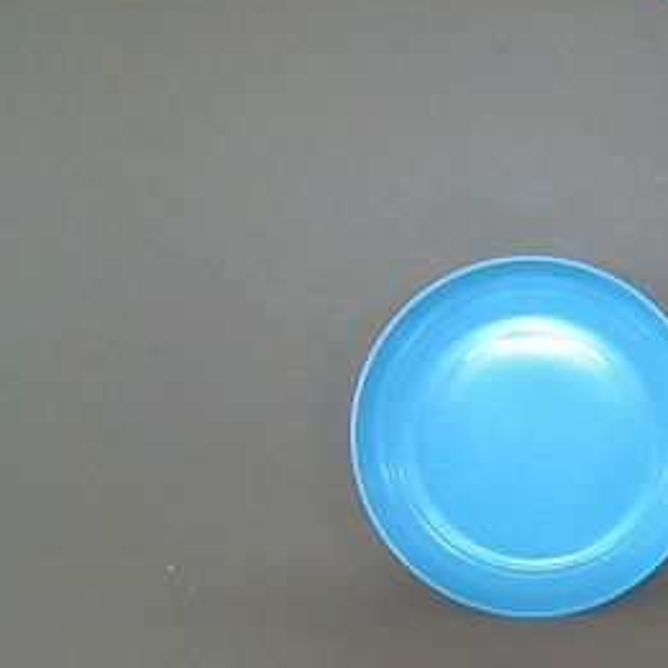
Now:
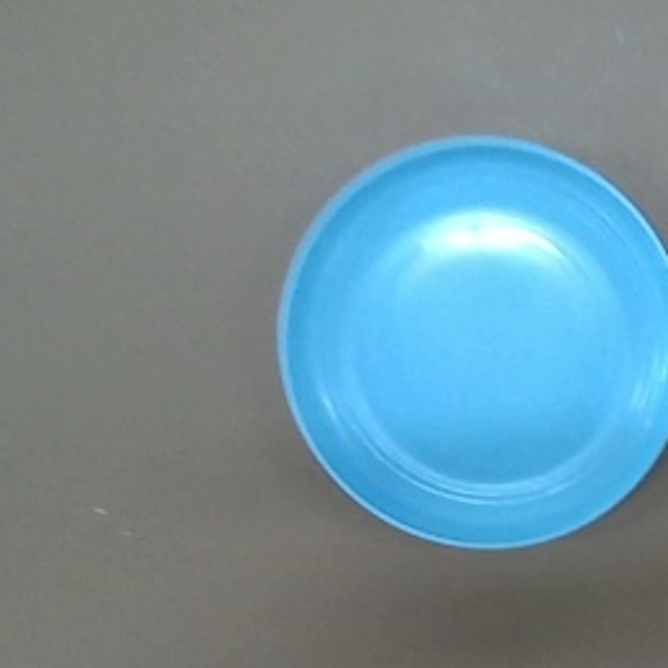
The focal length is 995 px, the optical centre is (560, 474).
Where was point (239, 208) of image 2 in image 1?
[322, 307]
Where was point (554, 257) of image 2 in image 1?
[596, 361]
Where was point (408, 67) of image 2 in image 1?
[478, 196]
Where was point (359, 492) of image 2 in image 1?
[411, 561]
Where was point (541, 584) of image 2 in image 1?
[569, 655]
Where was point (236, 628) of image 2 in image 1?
out of view
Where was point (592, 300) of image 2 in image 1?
[628, 400]
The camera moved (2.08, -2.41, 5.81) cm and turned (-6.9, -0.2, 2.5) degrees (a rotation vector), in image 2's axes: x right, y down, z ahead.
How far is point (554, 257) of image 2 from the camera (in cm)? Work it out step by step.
Same point in image 1: (596, 361)
Lens distortion: small
Corrected for the turn = (596, 361) rotated by (6.9, 0.2, -2.5) degrees = (593, 236)
Disparity in x = 593 − 554 = 39 px
Pixels from centre = 593 − 560 = 33 px
Depth = (focal length × move right − pixels from centre × move ahead) / disparity = (995 × 2.08 − 33 × 5.81) / 39 = (2069.6 − 191.73) / 39 = 1877.87 / 39 = 48.2 cm
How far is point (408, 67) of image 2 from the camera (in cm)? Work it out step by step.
Same point in image 1: (478, 196)
Lens distortion: small
Corrected for the turn = (478, 196) rotated by (6.9, 0.2, -2.5) degrees = (463, 66)
Disparity in x = 463 − 408 = 55 px
Pixels from centre = 463 − 560 = -97 px
Depth = (focal length × move right − pixels from centre × move ahead) / disparity = (995 × 2.08 − (-97) × 5.81) / 55 = (2069.6 − (-563.57)) / 55 = 2633.17 / 55 = 47.9 cm
